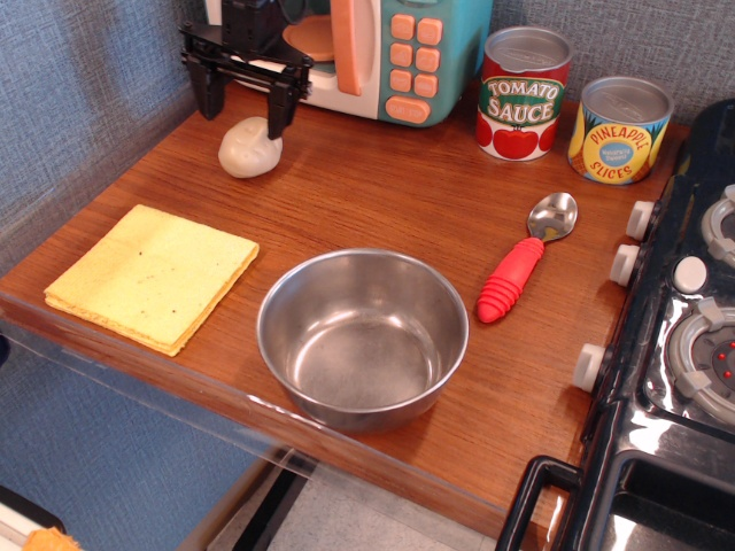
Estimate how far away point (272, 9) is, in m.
0.493
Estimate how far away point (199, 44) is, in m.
0.513
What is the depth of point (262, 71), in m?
0.510
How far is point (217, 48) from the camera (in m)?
0.525
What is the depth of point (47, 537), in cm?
25.6
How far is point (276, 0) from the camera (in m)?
0.493
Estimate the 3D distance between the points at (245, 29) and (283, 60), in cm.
3.2
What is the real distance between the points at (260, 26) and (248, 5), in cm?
1.8
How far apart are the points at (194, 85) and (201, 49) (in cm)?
2.7
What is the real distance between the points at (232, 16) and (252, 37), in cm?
1.8
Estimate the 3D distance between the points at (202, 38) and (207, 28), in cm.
1.5
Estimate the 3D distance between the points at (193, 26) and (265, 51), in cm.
6.0
